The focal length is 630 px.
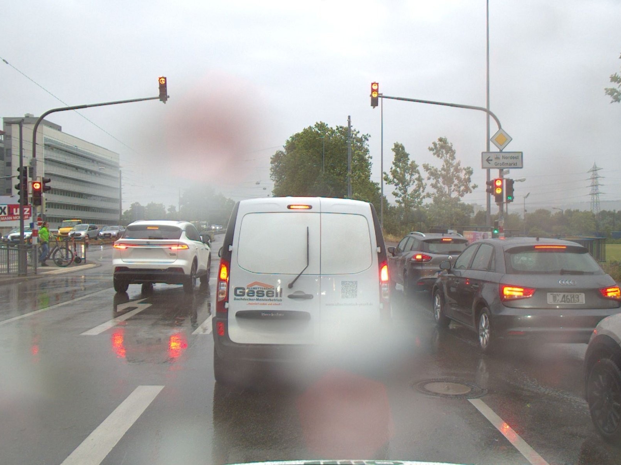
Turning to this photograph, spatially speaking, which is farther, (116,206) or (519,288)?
(116,206)

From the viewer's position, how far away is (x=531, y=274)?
7277 mm

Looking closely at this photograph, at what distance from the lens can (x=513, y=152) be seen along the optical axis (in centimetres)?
2306

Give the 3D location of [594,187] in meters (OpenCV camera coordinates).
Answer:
(10.14, -1.52, 22.18)

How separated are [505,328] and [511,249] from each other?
97cm

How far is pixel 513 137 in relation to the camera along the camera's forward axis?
23088 millimetres

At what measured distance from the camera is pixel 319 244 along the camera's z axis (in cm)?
575

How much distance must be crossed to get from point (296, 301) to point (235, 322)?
1.92 ft

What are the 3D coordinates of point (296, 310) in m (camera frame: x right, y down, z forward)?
(-0.13, 0.67, 5.71)

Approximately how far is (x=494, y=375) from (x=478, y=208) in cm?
1667

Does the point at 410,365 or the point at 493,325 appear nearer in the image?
the point at 410,365

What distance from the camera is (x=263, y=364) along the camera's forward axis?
564 centimetres

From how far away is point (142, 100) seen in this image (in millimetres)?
22859

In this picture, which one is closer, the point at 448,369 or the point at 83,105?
the point at 448,369

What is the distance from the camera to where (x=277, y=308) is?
5724 millimetres

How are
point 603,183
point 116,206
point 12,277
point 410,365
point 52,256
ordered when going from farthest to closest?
1. point 52,256
2. point 603,183
3. point 12,277
4. point 116,206
5. point 410,365

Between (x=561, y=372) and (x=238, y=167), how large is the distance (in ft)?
14.1

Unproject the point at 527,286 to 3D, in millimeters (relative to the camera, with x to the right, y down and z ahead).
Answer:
(2549, 603, 7327)

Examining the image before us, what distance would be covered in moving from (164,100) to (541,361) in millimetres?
18570

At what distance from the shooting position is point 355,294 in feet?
18.9

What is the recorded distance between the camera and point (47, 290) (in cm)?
2357

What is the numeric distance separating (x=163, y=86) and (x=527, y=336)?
18351 mm

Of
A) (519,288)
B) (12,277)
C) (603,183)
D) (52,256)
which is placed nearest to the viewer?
(519,288)
